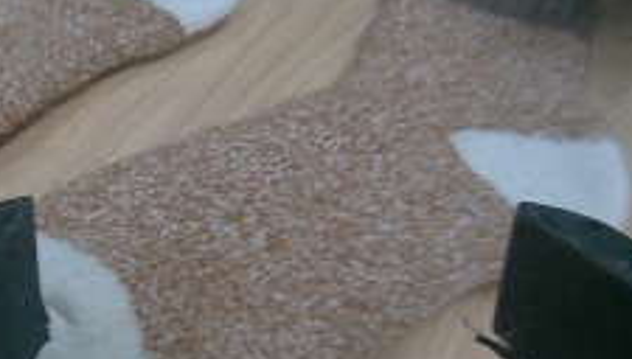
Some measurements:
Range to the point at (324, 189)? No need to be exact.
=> The depth is 181 millimeters.
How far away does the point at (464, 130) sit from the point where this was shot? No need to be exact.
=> Depth: 213 millimeters.
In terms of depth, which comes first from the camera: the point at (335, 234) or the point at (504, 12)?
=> That would be the point at (335, 234).
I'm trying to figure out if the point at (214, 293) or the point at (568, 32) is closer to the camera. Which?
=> Going with the point at (214, 293).
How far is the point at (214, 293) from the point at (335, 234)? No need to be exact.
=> Close to 40 millimeters.
